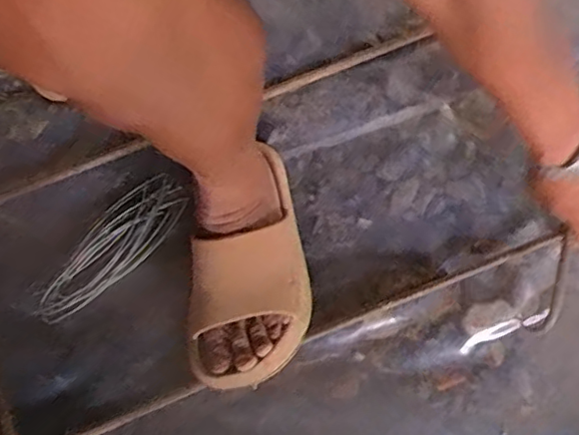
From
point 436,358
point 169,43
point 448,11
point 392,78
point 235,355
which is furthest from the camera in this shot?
point 392,78

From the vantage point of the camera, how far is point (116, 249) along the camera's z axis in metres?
0.68

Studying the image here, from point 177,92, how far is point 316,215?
40.5cm

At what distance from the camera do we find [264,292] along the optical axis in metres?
0.57

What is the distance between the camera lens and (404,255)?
0.66 metres

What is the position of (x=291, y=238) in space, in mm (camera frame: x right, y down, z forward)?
(3, 22, 620)

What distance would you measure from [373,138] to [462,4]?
0.34m

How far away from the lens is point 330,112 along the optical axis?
70.7cm

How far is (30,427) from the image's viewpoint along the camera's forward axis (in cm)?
61.3

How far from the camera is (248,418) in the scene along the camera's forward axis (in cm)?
65.2

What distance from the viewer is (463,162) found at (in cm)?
68.4

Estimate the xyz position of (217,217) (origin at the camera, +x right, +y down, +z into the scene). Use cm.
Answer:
(-6.9, 0.0, 57.5)

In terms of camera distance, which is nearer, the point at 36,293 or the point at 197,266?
the point at 197,266

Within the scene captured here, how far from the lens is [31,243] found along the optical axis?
707 mm

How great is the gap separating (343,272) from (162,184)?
230 millimetres

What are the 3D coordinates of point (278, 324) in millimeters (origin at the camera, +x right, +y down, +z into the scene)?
(-11, 103, 583)

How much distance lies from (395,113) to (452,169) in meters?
0.09

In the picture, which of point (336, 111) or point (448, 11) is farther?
point (336, 111)

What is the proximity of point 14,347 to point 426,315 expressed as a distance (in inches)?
17.38

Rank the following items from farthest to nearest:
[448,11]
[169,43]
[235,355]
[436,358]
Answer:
[436,358] → [235,355] → [448,11] → [169,43]

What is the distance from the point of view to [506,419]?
612mm

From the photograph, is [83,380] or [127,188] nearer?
[83,380]

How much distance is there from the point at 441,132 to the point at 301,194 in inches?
6.88
